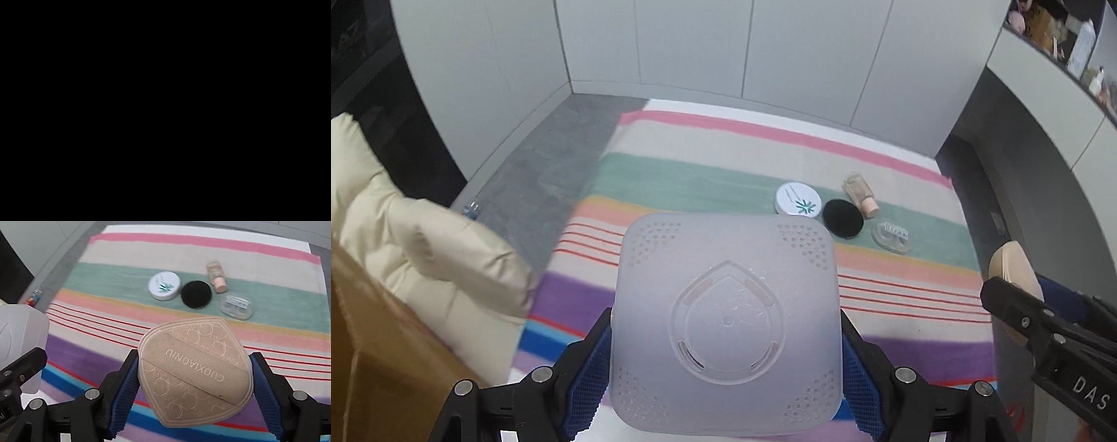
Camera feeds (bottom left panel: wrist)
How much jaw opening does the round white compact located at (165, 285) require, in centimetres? Looks like 5.8 cm.
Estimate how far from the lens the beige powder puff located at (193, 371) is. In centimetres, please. Looks like 10.4 cm.
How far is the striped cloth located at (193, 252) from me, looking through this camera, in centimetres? 42.0 cm or so.
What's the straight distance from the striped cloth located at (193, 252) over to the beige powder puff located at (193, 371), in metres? 0.346 m
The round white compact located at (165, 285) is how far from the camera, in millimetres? 353 mm.
